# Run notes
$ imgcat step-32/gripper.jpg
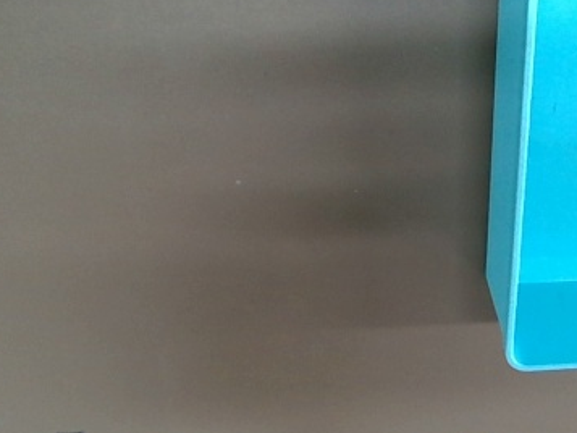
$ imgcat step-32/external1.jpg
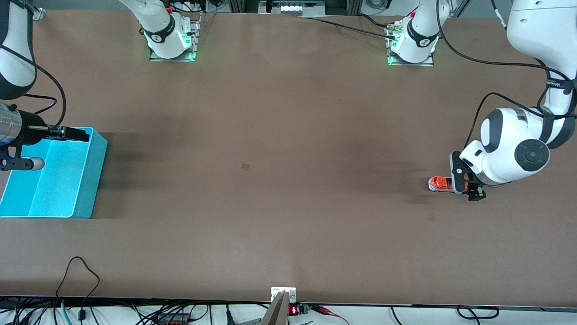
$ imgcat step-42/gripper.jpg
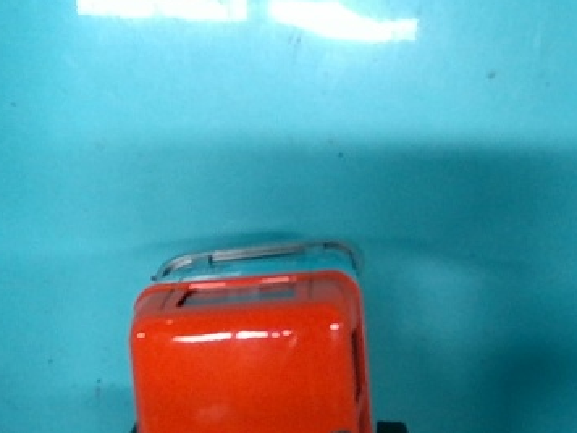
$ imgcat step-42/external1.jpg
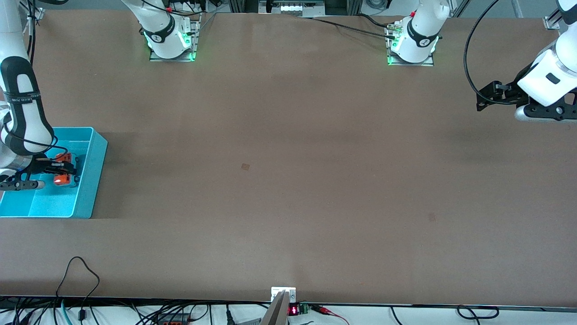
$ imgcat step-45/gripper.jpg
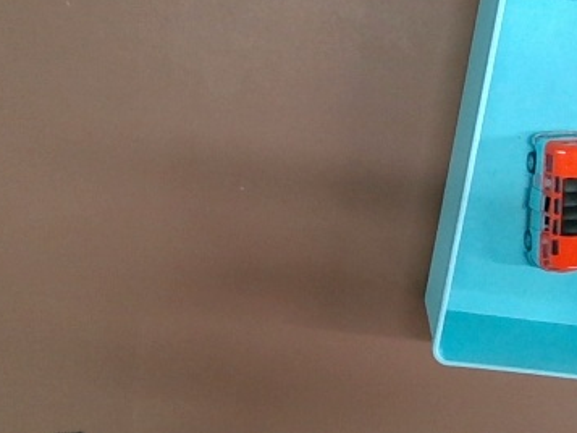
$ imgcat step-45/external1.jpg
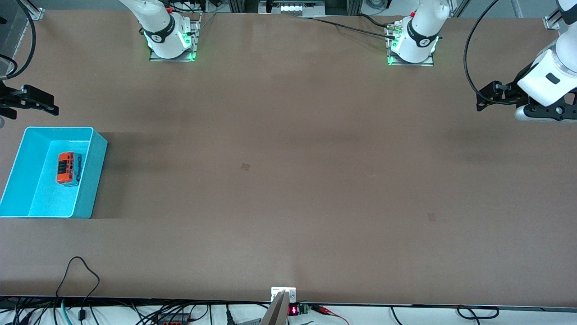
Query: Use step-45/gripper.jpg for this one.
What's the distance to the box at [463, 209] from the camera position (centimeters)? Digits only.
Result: 48.3
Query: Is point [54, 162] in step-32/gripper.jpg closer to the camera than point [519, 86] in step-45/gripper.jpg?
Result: yep
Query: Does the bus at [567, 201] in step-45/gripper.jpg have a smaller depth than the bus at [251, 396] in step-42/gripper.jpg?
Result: nope
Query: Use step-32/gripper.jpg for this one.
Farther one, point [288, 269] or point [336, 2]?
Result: point [288, 269]
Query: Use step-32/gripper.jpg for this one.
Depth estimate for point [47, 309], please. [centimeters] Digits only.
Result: 51.2
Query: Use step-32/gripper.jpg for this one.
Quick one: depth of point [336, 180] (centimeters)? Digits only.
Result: 45.6
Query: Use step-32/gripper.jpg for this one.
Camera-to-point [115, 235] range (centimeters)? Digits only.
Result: 48.3
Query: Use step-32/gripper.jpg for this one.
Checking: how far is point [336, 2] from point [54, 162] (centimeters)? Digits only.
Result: 23.3
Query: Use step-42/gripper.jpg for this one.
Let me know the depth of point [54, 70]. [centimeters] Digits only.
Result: 16.8
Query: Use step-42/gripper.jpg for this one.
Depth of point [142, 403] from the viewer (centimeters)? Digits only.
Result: 12.0
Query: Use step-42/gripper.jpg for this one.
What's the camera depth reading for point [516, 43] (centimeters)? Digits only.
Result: 15.7
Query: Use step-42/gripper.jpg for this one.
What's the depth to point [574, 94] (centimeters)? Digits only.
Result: 15.8
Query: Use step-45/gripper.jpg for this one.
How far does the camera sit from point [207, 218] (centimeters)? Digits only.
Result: 58.4
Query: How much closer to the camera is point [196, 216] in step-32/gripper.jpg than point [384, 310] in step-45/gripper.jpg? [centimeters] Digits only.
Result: 12.5
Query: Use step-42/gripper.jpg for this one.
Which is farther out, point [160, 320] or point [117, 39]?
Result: point [117, 39]
